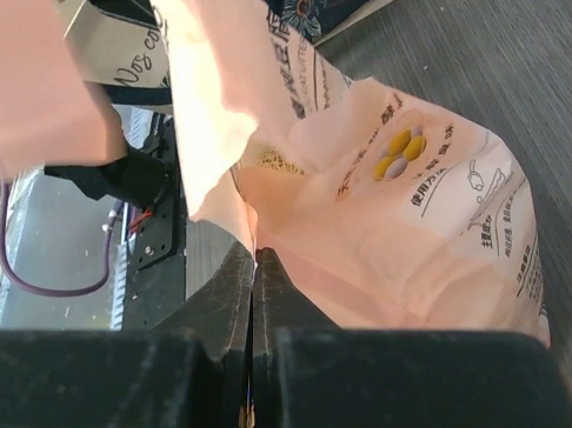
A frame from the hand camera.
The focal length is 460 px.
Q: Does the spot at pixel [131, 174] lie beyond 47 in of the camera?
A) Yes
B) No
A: B
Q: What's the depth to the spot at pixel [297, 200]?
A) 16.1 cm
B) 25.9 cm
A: A
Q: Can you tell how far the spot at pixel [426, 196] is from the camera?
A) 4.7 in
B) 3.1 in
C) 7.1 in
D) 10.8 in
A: C
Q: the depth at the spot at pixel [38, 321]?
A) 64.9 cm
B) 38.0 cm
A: A
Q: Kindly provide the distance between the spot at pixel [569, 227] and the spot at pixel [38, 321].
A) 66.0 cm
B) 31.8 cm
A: A
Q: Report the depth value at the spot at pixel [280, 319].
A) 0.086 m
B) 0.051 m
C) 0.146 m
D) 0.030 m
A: A
